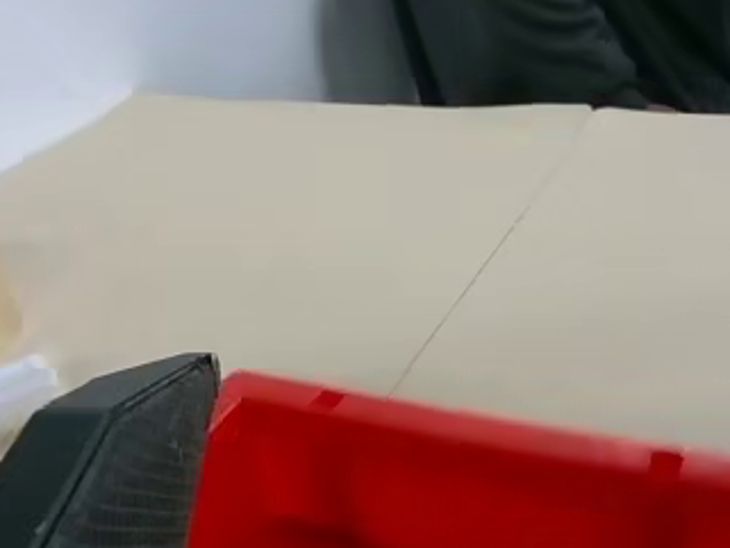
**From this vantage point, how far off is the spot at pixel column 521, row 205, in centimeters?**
The estimated depth of the spot at pixel column 521, row 205 from the camera is 52.8 cm.

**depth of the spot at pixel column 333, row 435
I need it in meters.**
Measured from the camera, the spot at pixel column 333, row 435 is 0.245 m away.

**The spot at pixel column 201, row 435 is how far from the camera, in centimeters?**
The z-distance from the camera to the spot at pixel column 201, row 435 is 9.8 cm.

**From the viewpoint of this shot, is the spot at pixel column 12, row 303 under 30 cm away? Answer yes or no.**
no

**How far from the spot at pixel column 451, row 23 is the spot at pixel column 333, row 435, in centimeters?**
The straight-line distance between the spot at pixel column 333, row 435 and the spot at pixel column 451, row 23 is 72.5 cm.

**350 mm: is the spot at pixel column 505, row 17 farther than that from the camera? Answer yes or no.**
yes

